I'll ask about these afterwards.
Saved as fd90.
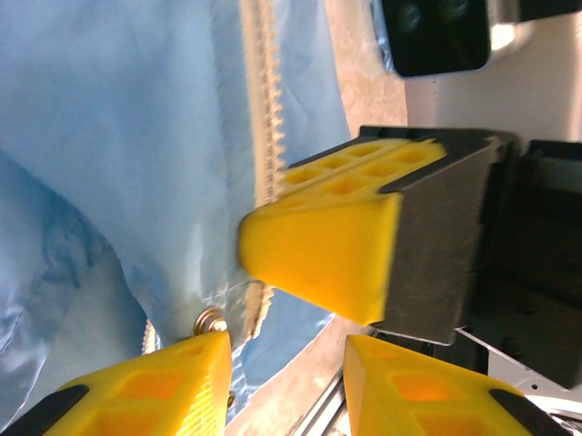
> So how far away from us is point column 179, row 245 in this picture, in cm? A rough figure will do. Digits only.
9
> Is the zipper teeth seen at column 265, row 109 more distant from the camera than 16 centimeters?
No.
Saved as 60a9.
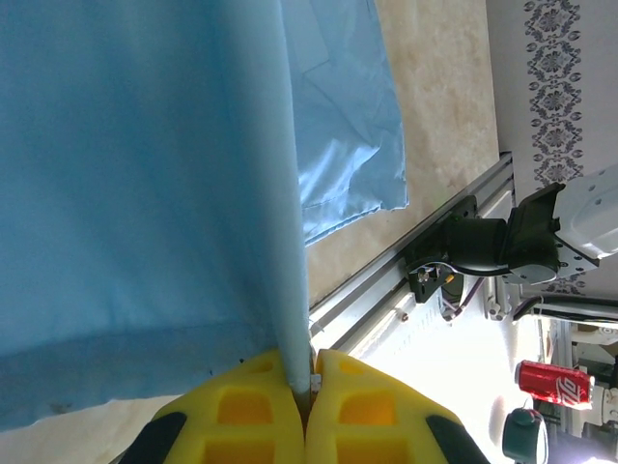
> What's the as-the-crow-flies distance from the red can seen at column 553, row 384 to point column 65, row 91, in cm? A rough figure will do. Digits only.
84
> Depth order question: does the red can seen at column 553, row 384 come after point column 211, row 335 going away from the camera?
Yes.
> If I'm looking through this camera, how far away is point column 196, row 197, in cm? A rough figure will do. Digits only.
19
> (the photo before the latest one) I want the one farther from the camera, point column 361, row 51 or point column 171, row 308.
point column 361, row 51
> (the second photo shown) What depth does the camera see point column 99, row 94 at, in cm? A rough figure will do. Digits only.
17
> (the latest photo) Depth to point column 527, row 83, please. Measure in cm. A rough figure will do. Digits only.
62
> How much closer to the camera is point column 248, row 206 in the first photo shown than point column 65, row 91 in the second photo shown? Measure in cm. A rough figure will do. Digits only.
7
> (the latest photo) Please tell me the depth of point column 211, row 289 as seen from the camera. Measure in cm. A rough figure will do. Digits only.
20
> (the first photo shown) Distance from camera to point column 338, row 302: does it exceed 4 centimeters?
Yes.
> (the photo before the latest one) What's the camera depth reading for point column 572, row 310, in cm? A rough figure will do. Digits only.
10
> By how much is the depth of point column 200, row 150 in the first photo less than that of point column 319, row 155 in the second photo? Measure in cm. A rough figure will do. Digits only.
16
